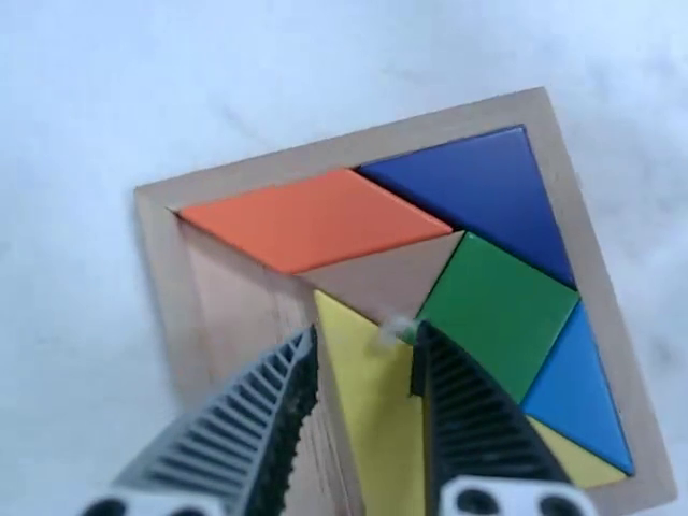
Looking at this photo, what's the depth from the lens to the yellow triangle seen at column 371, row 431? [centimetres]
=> around 13.7cm
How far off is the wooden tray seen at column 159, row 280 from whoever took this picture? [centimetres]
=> around 14.0cm
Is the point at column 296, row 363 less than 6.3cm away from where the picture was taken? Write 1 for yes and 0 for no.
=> 0
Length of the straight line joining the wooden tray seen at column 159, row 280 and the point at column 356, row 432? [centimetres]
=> around 7.1cm
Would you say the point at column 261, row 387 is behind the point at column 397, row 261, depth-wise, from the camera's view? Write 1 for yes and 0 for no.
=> 0
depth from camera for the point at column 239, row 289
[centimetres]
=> around 14.0cm
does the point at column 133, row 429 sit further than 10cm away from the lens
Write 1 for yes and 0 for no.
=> 1
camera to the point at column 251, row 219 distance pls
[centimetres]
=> around 13.7cm
